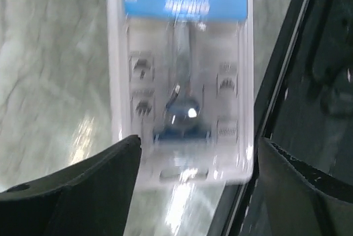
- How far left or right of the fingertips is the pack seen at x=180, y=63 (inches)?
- Left 0.6 in
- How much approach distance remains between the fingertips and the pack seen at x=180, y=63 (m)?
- About 0.067 m
